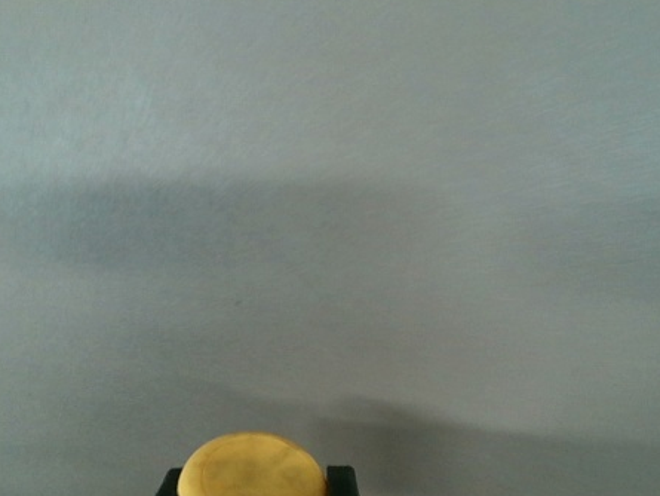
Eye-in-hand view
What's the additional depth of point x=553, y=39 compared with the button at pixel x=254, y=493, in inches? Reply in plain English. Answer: Close to 1.6 inches.
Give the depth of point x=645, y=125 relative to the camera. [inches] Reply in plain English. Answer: The depth is 6.7 inches.
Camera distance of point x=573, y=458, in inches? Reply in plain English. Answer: 7.3 inches from the camera.
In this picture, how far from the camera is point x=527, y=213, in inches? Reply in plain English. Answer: 7.1 inches or so.
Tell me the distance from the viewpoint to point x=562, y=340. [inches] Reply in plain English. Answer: About 7.1 inches.
